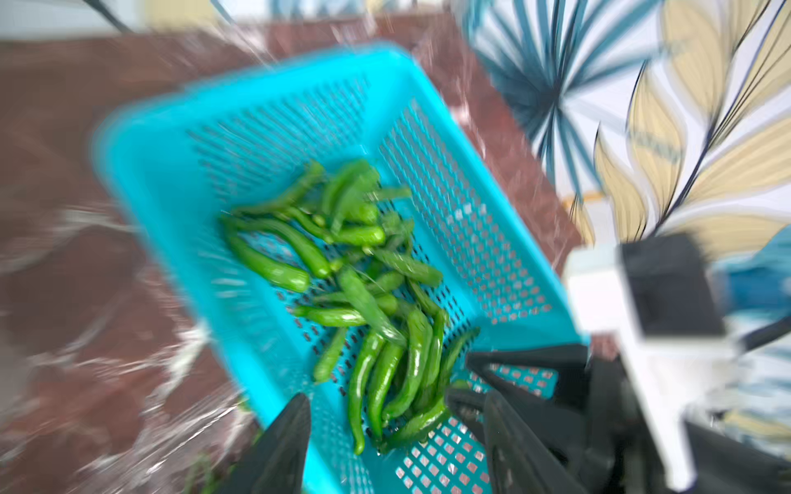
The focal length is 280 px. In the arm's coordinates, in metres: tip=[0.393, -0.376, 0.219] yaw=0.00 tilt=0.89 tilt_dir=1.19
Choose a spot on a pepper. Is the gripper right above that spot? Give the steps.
Pepper: pixel (311, 177)
Spot straight below the gripper: (309, 369)
Error right in the image ~ -0.018 m
Error up in the image ~ 0.182 m
Image right, in the arm's axes = (cos(yaw), sin(yaw)) = (cos(0.00), sin(0.00)) = (1.000, 0.000)
Image up, in the arm's axes = (-sin(yaw), cos(yaw)) = (0.000, 1.000)
Move = error right * image right + error up * image up = -0.018 * (1.000, 0.000) + 0.182 * (0.000, 1.000) = (-0.018, 0.182) m
New position = tip + move = (0.393, -0.376) + (-0.018, 0.182) = (0.375, -0.194) m
Distance to move = sqrt((-0.018)**2 + 0.182**2) = 0.183 m
Lined up (within 0.02 m)? 0.183 >= 0.02, so no
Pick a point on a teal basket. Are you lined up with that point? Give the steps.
Teal basket: pixel (201, 151)
Spot straight below the gripper: (309, 369)
Error right in the image ~ -0.104 m
Error up in the image ~ 0.148 m
Image right, in the arm's axes = (cos(yaw), sin(yaw)) = (cos(0.00), sin(0.00)) = (1.000, 0.000)
Image up, in the arm's axes = (-sin(yaw), cos(yaw)) = (0.000, 1.000)
Move = error right * image right + error up * image up = -0.104 * (1.000, 0.000) + 0.148 * (0.000, 1.000) = (-0.104, 0.148) m
New position = tip + move = (0.393, -0.376) + (-0.104, 0.148) = (0.289, -0.228) m
Distance to move = sqrt((-0.104)**2 + 0.148**2) = 0.181 m
Lined up (within 0.02 m)? 0.181 >= 0.02, so no
